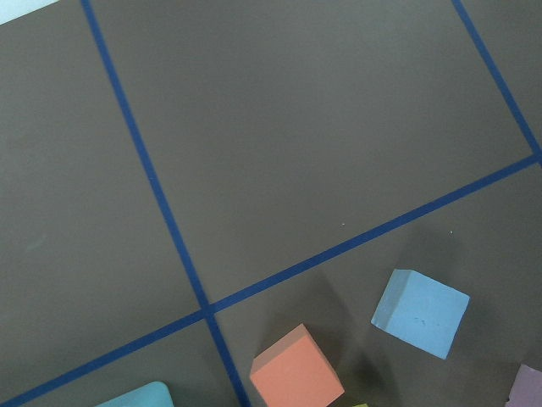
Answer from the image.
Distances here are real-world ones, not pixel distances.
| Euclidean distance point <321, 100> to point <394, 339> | 26.8 centimeters |
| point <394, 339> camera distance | 40.8 centimeters |
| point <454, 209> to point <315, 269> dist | 16.4 centimeters |
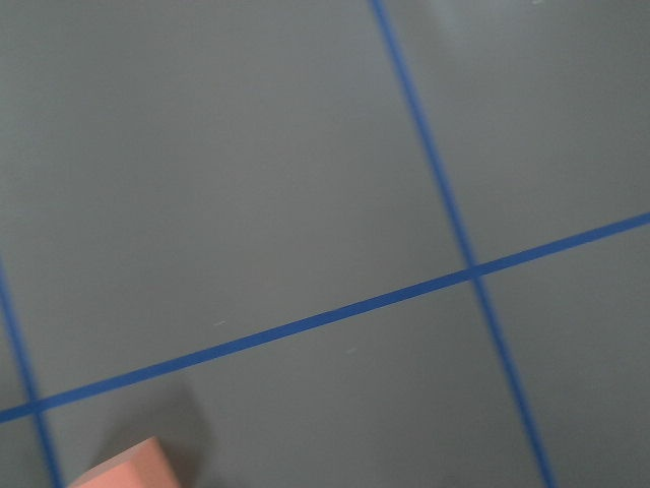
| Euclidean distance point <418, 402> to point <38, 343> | 32.8 centimeters |
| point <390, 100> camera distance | 43.5 centimeters |
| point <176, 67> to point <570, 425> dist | 47.8 centimeters |
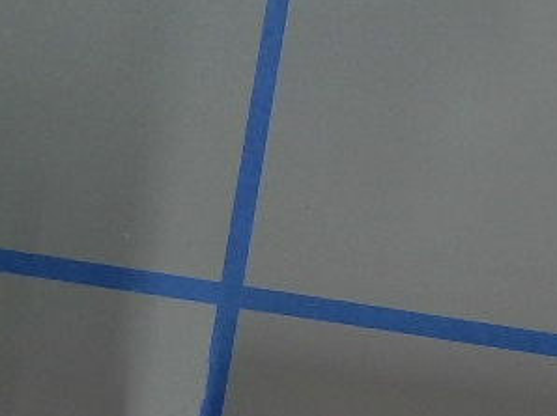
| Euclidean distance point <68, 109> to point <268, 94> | 9.1 centimeters |
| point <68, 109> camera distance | 38.7 centimeters |
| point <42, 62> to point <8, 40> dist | 1.9 centimeters |
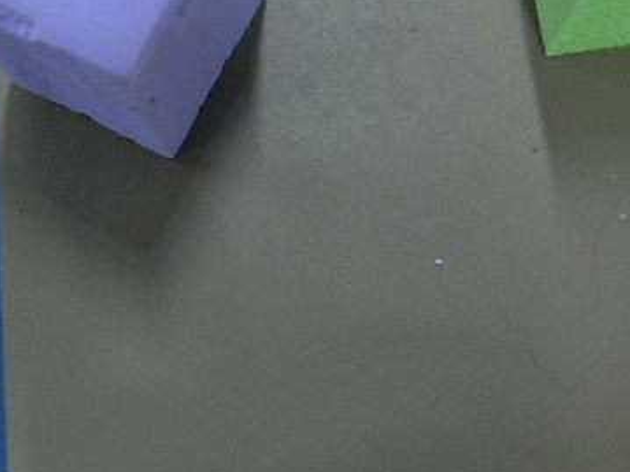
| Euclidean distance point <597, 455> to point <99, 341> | 14.0 centimeters |
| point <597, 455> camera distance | 22.1 centimeters |
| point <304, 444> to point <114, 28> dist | 11.9 centimeters |
